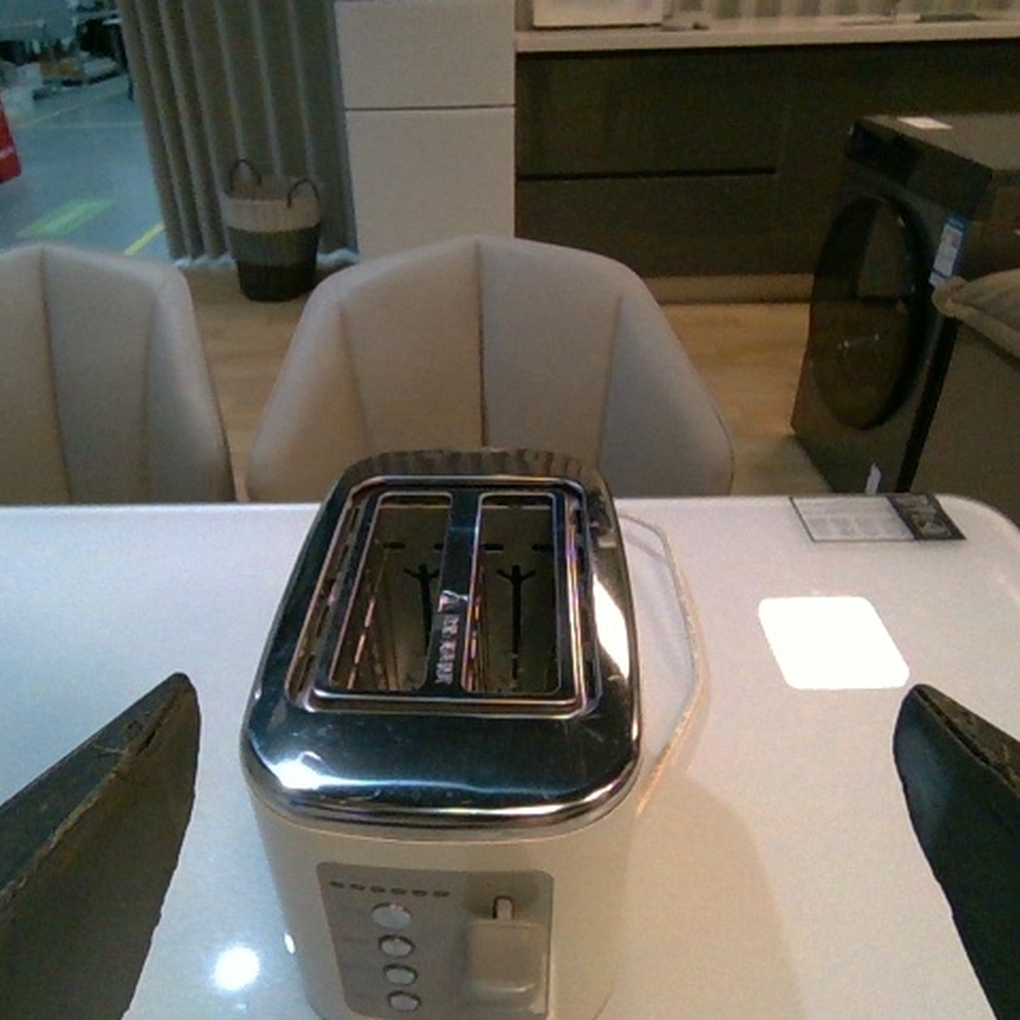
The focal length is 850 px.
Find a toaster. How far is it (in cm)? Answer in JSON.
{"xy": [440, 734], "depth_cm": 30.2}
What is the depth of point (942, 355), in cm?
168.5
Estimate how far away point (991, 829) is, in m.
0.08
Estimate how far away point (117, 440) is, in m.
0.94
